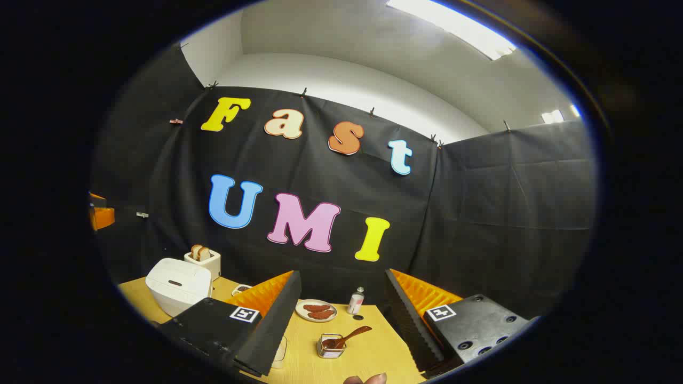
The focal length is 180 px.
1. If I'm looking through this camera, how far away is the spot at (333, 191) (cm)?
95.5 cm.
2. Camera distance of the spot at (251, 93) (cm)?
91.4 cm.
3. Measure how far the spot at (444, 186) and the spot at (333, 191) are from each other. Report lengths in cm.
75.3 cm.
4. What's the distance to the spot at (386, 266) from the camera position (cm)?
96.0 cm.
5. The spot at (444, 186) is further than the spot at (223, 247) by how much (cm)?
22.1 cm.
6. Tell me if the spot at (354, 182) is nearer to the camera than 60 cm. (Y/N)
N.
